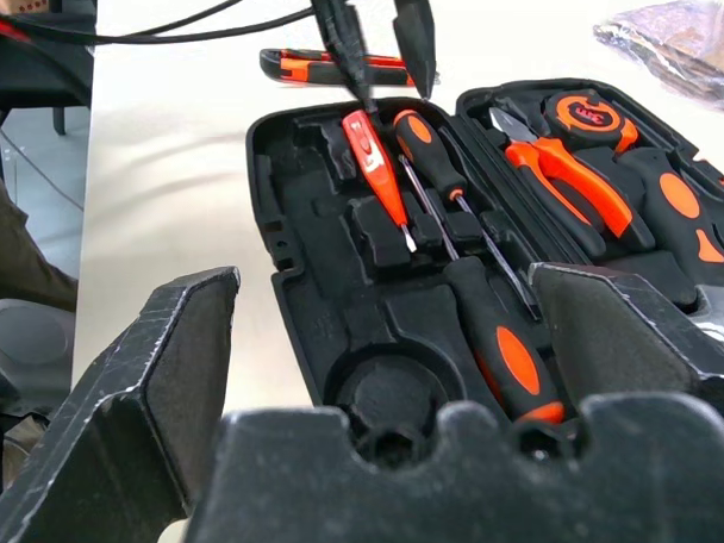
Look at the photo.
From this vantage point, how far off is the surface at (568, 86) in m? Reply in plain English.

The image puts the surface at (568, 86) at a depth of 0.369 meters.

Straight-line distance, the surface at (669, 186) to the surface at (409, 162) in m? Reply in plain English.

From the surface at (669, 186) to the surface at (409, 162) it is 0.161 meters.

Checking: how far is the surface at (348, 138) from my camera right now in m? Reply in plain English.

The surface at (348, 138) is at a depth of 0.306 meters.

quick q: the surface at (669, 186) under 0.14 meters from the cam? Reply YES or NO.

NO

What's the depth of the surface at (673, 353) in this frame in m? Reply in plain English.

The estimated depth of the surface at (673, 353) from the camera is 0.061 meters.

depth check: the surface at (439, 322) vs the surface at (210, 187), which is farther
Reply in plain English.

Checking the surface at (439, 322) against the surface at (210, 187), the farther from the camera turns out to be the surface at (210, 187).

